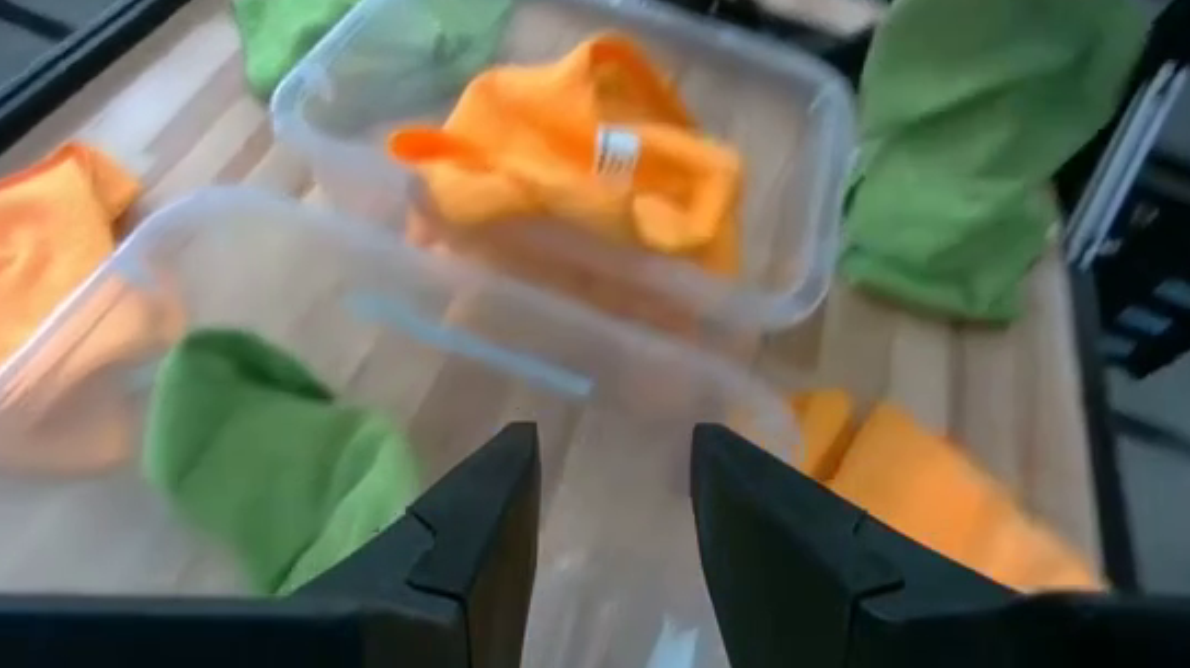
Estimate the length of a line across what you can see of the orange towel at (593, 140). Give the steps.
Real size ≈ 14.5 cm
Opposite edges: (450, 114), (741, 168)
Size in pixels = √((741 - 450)² + (168 - 114)²) = 296 px
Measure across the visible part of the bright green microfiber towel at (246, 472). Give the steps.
Real size ≈ 8.3 cm
Opposite edges: (195, 525), (327, 390)
Size in pixels = √((327 - 195)² + (525 - 390)²) = 189 px
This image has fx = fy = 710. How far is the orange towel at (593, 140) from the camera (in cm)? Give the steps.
Depth = focal length · real size / size in pixels = 710 · 14.5 / 296 = 34.8 cm
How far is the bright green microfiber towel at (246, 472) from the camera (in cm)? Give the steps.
Depth = focal length · real size / size in pixels = 710 · 8.3 / 189 = 31.2 cm
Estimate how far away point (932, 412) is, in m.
0.45
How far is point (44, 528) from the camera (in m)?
0.33
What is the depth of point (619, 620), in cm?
35.0
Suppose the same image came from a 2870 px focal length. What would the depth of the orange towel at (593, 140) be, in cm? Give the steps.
Depth = focal length · real size / size in pixels = 2870 · 14.5 / 296 = 140.6 cm
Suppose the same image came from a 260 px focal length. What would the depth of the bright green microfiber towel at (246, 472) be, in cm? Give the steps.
Depth = focal length · real size / size in pixels = 260 · 8.3 / 189 = 11.4 cm
